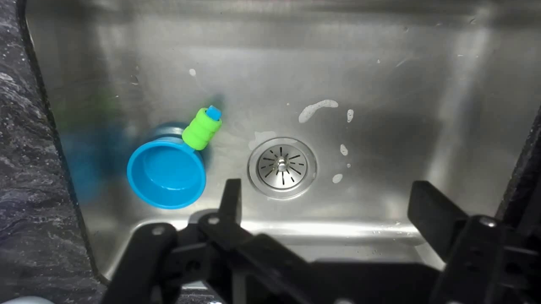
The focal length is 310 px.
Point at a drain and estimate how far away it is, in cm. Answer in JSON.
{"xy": [282, 166], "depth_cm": 51.4}
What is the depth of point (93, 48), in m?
0.41
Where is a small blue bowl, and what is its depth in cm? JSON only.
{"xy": [167, 175], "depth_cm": 52.2}
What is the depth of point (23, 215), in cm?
39.3
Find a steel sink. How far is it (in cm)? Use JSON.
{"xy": [372, 80], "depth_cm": 44.7}
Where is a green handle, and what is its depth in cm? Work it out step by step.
Location: (202, 131)
Endpoints: (191, 122), (211, 137)
Span in the image = √((211 - 191)² + (137 - 122)²) = 25 px
Physical span ≈ 3.6 cm
Distance = focal length · physical span / span in the image = 310 · 3.6 / 25 = 44.6 cm
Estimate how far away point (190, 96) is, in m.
0.46
